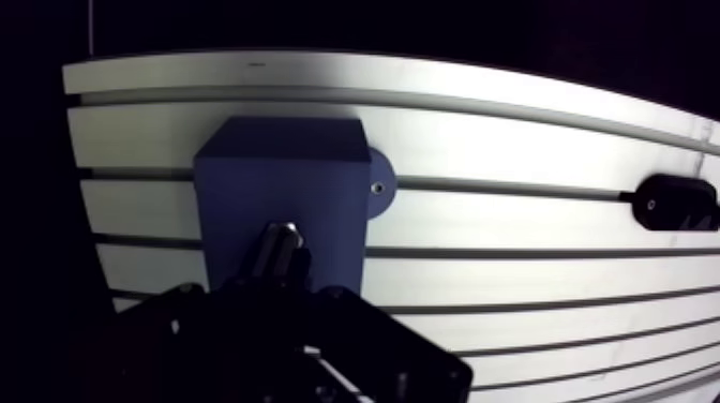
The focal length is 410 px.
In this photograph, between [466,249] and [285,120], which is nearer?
[285,120]

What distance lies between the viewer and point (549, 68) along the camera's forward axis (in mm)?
218

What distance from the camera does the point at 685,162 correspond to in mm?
248

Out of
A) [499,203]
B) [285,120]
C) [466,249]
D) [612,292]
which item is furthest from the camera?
[612,292]

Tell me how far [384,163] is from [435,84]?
0.054 meters

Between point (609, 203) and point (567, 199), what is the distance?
40 millimetres

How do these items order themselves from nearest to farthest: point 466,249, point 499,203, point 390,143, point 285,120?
1. point 285,120
2. point 390,143
3. point 499,203
4. point 466,249

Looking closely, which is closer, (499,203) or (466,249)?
(499,203)

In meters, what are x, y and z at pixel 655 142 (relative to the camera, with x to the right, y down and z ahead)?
(0.221, -0.052, 0.241)

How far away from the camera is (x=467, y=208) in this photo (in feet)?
0.841

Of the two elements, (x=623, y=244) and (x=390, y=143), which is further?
(x=623, y=244)

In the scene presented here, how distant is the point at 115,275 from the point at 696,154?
467mm

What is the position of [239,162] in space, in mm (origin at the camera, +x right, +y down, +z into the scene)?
(-47, -20, 162)

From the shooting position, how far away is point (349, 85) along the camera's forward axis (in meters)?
0.218

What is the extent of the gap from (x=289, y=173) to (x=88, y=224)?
0.188 metres

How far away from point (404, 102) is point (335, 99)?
1.55 inches

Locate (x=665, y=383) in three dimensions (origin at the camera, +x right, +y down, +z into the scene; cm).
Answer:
(41.1, 22.6, 39.4)

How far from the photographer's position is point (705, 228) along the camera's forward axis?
9.16 inches

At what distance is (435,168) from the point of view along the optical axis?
0.797 ft

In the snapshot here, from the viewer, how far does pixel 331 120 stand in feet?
0.720

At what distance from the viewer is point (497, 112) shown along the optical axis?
23.4cm

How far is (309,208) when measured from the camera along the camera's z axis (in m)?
0.173

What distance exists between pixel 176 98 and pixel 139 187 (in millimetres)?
63
